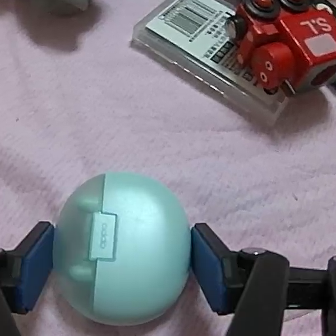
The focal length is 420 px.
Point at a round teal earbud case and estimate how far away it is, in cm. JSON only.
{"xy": [123, 247], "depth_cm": 13.3}
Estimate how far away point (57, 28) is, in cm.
22.4
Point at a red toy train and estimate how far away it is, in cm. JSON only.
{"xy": [291, 37], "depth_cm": 17.5}
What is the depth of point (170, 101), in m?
0.201
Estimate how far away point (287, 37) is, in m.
0.177
